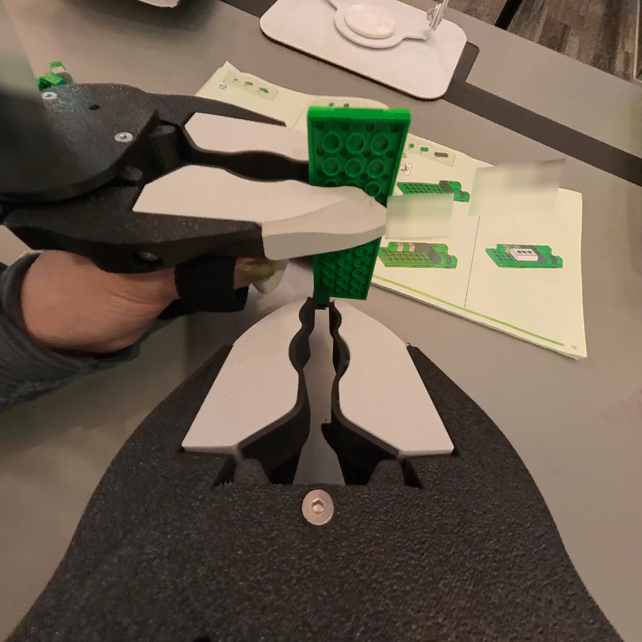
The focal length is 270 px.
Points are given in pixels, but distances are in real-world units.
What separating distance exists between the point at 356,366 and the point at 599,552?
0.22 metres

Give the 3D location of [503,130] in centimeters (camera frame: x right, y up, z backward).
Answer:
(20.0, 20.8, -29.5)

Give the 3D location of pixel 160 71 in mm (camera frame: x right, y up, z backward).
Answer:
(-159, 247, -267)

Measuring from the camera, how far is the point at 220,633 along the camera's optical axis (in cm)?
3.7

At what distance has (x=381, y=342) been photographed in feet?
0.32

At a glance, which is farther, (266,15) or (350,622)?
(266,15)

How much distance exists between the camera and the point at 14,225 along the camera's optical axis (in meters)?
0.08

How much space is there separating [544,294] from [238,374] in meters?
0.26

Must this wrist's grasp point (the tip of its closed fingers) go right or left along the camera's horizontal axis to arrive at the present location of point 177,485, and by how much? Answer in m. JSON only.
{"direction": "left", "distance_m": 0.030}

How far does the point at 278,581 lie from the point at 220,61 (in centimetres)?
40.6

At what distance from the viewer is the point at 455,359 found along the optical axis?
20.1 cm

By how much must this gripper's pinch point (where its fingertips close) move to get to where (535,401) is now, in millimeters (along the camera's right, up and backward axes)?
(156, -68, -53)

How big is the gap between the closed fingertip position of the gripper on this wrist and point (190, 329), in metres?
0.10

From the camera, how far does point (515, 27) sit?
170.5 centimetres

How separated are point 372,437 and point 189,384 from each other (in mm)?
54

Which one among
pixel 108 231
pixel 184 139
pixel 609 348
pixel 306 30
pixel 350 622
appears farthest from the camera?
pixel 306 30

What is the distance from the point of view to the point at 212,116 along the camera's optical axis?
115 mm

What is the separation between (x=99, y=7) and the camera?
0.945 ft

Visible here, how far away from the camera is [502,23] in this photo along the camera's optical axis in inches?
39.72

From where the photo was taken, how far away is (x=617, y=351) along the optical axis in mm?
217

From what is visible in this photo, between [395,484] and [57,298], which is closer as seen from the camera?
[395,484]

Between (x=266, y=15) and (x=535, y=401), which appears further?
(x=266, y=15)

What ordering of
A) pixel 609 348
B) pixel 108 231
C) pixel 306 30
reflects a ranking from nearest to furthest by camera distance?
pixel 108 231
pixel 609 348
pixel 306 30

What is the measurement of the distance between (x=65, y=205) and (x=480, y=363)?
0.24 metres

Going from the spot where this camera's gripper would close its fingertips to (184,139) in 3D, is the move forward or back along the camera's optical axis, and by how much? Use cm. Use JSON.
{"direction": "back", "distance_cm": 3.0}

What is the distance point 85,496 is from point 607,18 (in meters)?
3.54

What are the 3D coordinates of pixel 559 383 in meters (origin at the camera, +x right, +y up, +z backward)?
(0.180, -0.047, -0.203)
